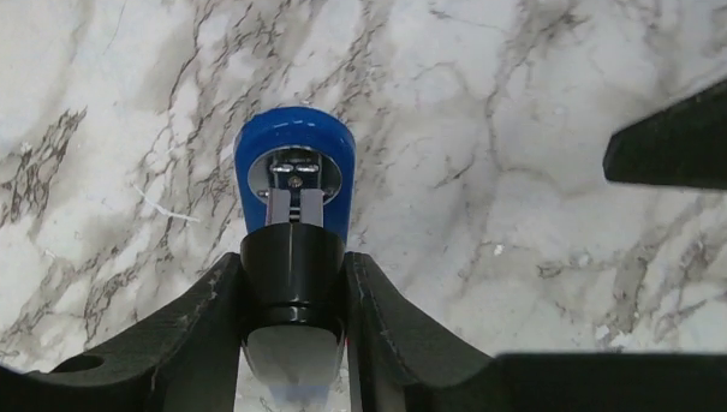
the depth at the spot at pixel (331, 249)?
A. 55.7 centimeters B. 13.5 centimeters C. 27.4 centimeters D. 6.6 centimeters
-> B
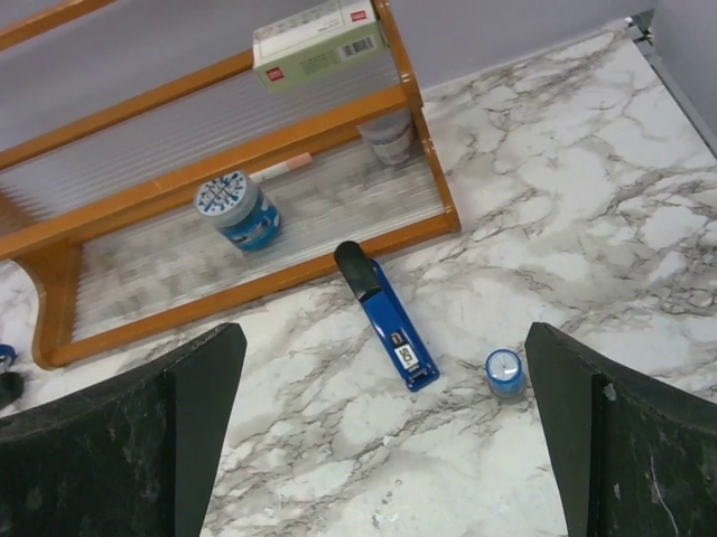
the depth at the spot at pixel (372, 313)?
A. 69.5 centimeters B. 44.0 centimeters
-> B
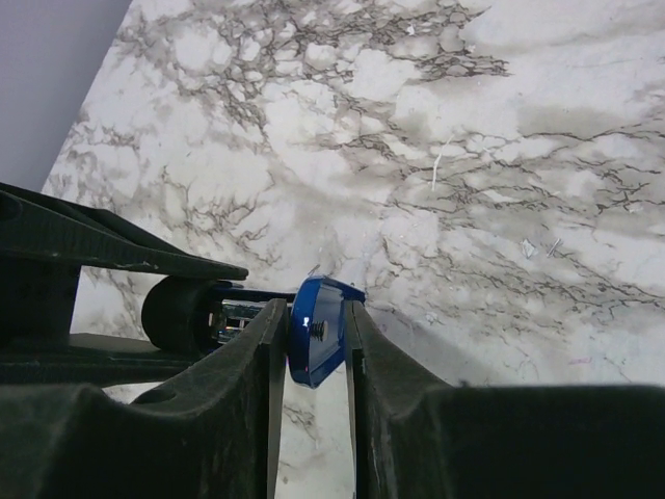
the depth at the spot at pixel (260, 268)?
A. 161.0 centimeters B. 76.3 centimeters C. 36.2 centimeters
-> C
